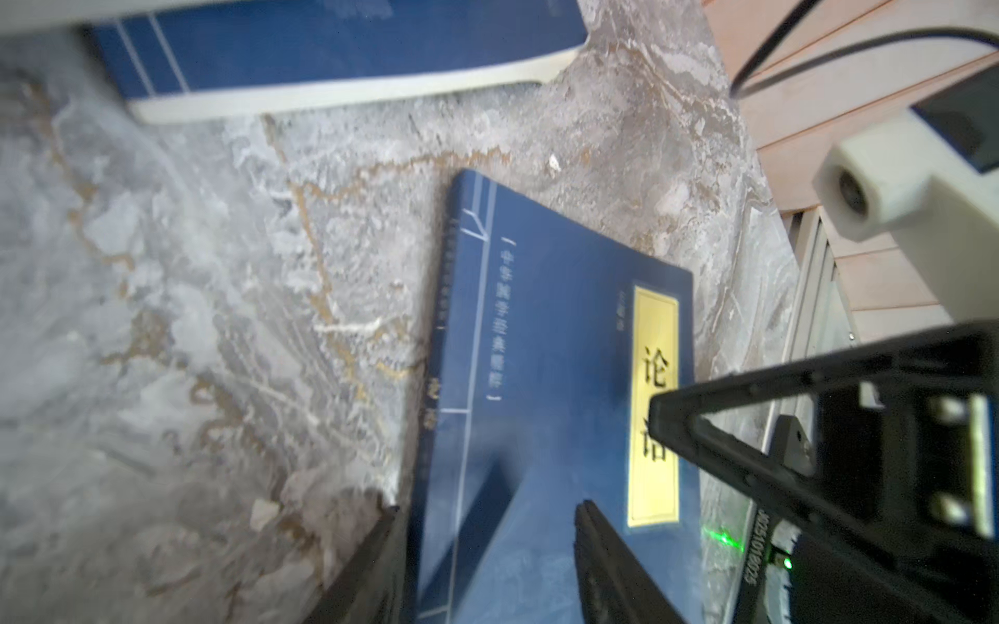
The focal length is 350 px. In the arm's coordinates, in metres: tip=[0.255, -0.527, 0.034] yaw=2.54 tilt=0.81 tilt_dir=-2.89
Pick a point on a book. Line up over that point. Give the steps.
Book: at (254, 57)
Going straight down, the gripper lands at: (479, 509)
Gap right in the image ~ -0.059 m
Gap up in the image ~ 0.100 m
Image right, in the arm's axes = (cos(yaw), sin(yaw)) = (cos(2.54), sin(2.54)) = (-0.824, 0.566)
Image up, in the arm's axes = (-sin(yaw), cos(yaw)) = (-0.566, -0.824)
Move = gap right * image right + gap up * image up = -0.059 * (-0.824, 0.566) + 0.100 * (-0.566, -0.824) = (-0.008, -0.116) m
New position = tip + move = (0.255, -0.527) + (-0.008, -0.116) = (0.247, -0.643) m
Length of the move = sqrt((-0.008)**2 + (-0.116)**2) = 0.116 m
Lined up before moving (within 0.02 m)? 0.116 >= 0.02, so no
